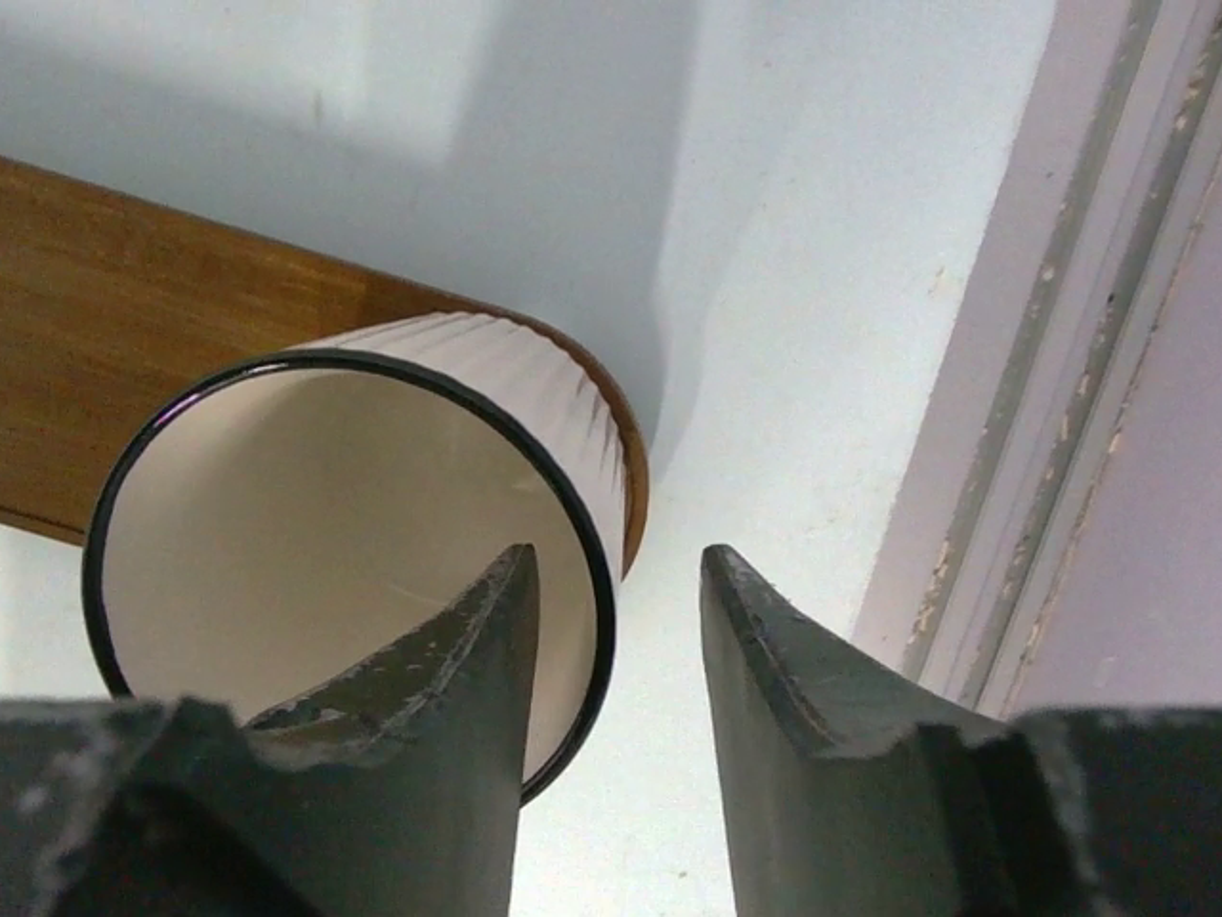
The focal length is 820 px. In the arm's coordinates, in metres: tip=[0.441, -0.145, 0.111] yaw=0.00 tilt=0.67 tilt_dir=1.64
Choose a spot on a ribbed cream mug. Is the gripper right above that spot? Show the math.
Ribbed cream mug: at (300, 524)
Where the gripper would land: (616, 556)
Gap right in the picture ≈ -0.068 m
Gap up in the picture ≈ -0.002 m
Picture right, in the arm's axes = (cos(yaw), sin(yaw)) = (cos(0.00), sin(0.00)) = (1.000, 0.000)
Picture up, in the arm's axes = (-sin(yaw), cos(yaw)) = (0.000, 1.000)
Move = gap right · picture right + gap up · picture up = -0.068 · (1.000, 0.000) + (-0.002) · (0.000, 1.000) = (-0.068, -0.002) m
New position = tip + move = (0.441, -0.145) + (-0.068, -0.002) = (0.373, -0.147) m
Length of the move = √((-0.068)² + (-0.002)²) = 0.068 m
Lined up (within 0.02 m)? 0.068 ≥ 0.02, so no
